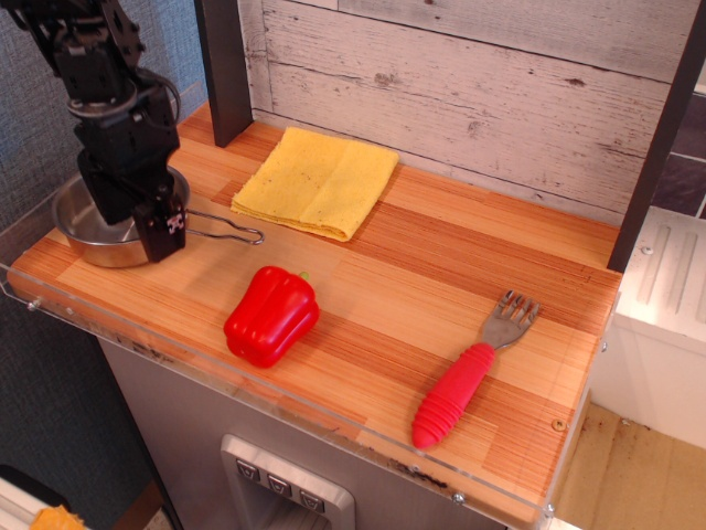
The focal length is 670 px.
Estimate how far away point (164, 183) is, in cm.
39.9
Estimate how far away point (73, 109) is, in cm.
37.4
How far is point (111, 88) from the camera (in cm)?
37.2
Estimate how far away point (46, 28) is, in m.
0.366
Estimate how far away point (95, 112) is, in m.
0.372
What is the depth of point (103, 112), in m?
0.373
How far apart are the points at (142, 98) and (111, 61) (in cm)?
3.1
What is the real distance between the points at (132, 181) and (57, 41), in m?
0.086
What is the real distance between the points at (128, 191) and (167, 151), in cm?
3.6
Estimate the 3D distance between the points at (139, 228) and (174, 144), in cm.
5.8
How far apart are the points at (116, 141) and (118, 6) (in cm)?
7.7
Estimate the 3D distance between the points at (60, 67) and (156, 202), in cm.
9.0
